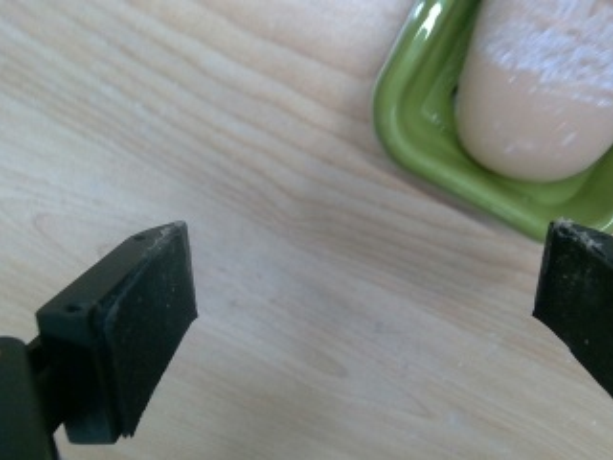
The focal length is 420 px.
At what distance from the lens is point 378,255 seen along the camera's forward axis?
0.584ft

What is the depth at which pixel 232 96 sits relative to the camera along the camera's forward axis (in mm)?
162

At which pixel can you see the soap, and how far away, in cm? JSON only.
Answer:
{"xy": [560, 87], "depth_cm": 11.5}

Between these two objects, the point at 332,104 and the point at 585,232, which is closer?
the point at 585,232

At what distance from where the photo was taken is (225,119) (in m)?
0.166

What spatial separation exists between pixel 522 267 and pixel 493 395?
0.066 m

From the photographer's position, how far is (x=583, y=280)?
0.262 ft

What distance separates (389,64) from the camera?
122 millimetres

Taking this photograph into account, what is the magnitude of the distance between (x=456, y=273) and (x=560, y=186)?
0.054m

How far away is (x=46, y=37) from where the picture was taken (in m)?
0.164

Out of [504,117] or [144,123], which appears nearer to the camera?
[504,117]

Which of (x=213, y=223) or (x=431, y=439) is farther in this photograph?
(x=431, y=439)

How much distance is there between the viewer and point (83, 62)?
0.540 ft

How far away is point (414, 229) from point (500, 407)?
0.331 feet

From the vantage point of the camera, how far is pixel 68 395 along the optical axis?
0.066 m

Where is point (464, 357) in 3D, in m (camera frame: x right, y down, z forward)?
(0.074, 0.059, 0.188)

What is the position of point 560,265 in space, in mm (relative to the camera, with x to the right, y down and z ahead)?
(56, 8, 87)

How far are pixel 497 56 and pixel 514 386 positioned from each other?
15.0 cm
